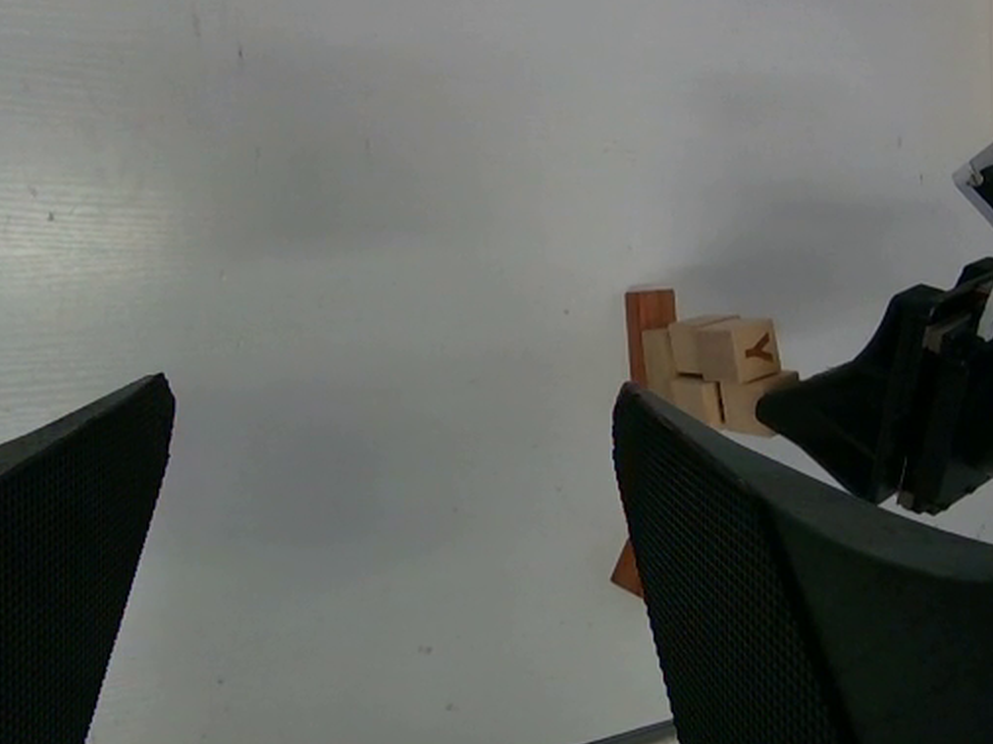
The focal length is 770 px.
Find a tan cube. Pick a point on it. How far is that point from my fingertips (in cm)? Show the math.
Where the fingertips would meet: pixel (386, 391), depth: about 14.9 cm
Tan cube: pixel (736, 348), depth: about 41.2 cm
Forward = object depth - fingertip depth = 41.2 - 14.9 = 26.3 cm
Right of the fingertips: about 17.8 cm
Down from the fingertips: about 0.9 cm
Distance = sqrt(forward^2 + right^2 + down^2) = sqrt(26.3^2 + 17.8^2 + 0.9^2) = 31.8 cm
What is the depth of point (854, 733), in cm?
6.8
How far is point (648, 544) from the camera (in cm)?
12.3
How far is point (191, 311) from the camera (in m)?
0.415
